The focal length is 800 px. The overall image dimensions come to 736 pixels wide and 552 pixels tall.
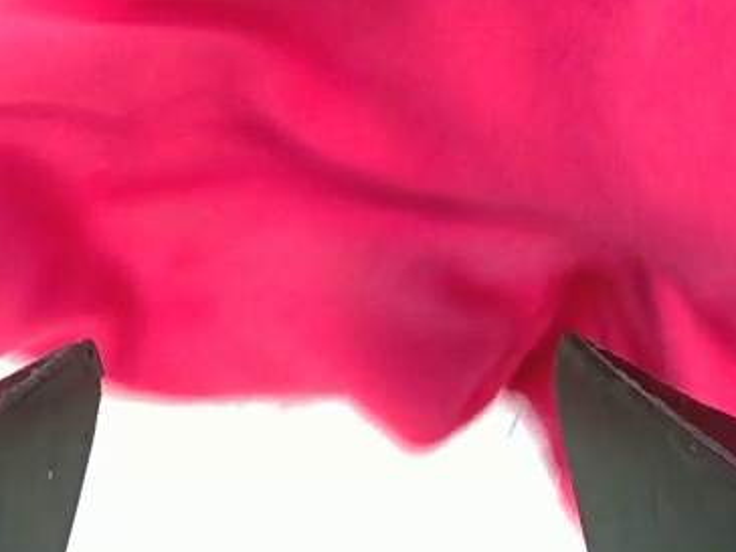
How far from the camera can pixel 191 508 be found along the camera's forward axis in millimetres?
235

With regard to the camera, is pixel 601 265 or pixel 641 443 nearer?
pixel 641 443

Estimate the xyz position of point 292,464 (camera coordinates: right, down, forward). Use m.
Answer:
(-0.021, 0.052, 0.219)

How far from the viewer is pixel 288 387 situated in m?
0.193

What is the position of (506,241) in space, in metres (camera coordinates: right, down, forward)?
(0.027, -0.007, 0.158)

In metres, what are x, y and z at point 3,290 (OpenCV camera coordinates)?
(-0.091, 0.003, 0.194)

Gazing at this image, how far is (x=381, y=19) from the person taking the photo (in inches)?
5.79

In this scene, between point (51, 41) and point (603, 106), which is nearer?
point (603, 106)

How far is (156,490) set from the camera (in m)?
0.237

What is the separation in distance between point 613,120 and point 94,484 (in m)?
0.189

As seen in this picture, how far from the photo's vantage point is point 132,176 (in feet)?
0.586

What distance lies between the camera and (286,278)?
175 millimetres

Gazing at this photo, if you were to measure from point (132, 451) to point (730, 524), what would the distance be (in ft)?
0.608

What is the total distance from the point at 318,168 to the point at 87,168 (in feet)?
0.185

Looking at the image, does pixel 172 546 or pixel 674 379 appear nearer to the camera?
pixel 674 379

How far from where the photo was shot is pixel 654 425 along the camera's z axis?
0.105m

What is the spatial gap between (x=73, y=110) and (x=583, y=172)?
0.108 m

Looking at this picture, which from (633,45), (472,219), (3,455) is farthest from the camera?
(472,219)

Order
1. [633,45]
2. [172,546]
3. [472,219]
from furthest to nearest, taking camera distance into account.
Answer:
[172,546] > [472,219] > [633,45]

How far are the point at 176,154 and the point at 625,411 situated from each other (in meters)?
0.109

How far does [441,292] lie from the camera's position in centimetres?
16.6

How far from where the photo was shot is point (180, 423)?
224mm

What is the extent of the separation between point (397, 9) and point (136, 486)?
0.165 meters
